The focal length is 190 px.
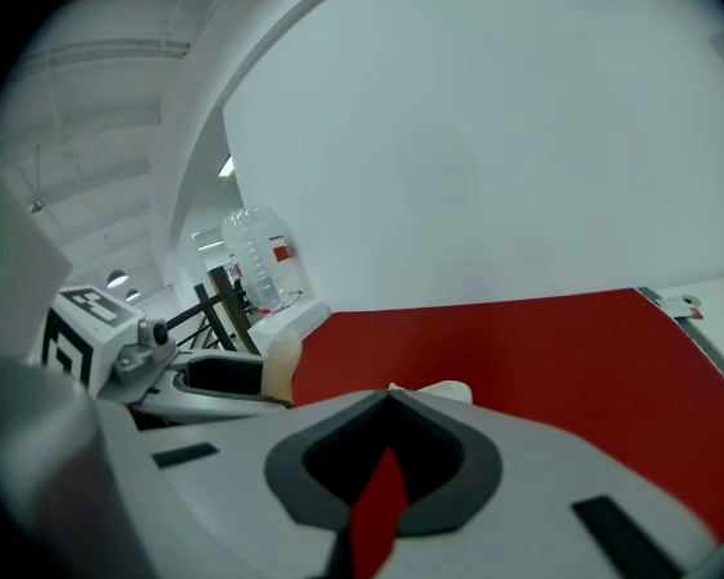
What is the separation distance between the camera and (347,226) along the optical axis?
26.70 inches

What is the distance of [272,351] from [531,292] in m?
0.640

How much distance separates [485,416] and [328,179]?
75.1 centimetres

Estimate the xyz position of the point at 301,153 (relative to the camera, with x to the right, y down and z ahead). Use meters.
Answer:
(-0.240, -0.521, 0.652)

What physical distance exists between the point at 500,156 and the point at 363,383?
661 millimetres

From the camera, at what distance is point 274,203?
820mm

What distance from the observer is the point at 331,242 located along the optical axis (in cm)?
74.4

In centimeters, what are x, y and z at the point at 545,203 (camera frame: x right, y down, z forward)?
(45.9, -22.9, 34.5)

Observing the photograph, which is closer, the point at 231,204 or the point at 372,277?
the point at 372,277

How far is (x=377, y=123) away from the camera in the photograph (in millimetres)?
485

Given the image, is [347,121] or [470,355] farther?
[347,121]

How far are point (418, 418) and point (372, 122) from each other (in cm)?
70.6

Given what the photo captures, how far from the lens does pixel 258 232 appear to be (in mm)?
714

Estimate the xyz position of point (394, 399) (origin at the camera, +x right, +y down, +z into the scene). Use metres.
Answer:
(0.016, 0.057, 0.091)

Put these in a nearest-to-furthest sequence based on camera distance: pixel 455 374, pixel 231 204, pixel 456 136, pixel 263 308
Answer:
pixel 455 374, pixel 456 136, pixel 263 308, pixel 231 204

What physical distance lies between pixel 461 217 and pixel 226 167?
368.8cm

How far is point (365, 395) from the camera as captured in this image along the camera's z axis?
96mm

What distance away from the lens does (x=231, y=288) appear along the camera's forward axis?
5.972ft

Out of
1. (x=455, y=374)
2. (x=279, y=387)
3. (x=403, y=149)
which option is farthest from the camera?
(x=403, y=149)

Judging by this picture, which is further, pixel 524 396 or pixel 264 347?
pixel 264 347

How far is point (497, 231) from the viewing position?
441mm

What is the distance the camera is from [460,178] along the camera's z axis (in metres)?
0.441

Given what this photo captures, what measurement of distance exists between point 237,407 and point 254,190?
1.062 meters
